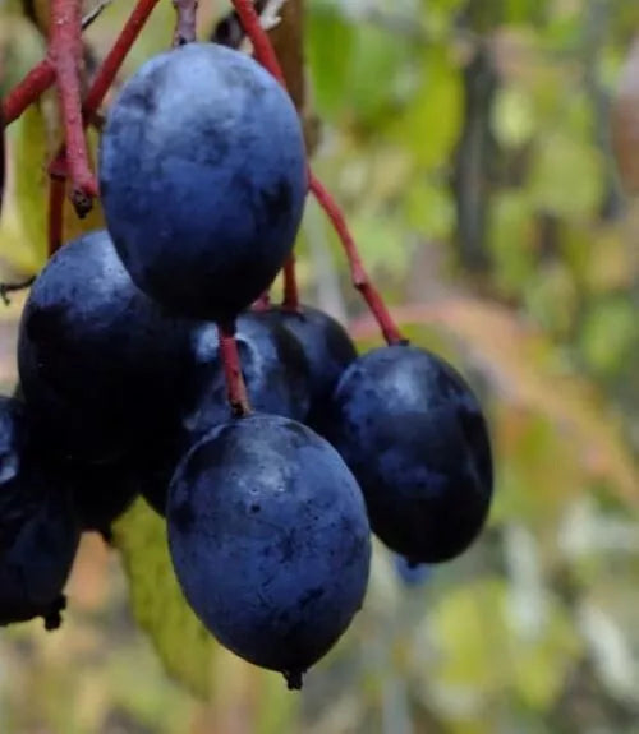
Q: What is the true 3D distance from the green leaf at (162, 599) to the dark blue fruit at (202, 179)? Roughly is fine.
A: 5 centimetres
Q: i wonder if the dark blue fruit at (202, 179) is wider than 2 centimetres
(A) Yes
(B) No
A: B
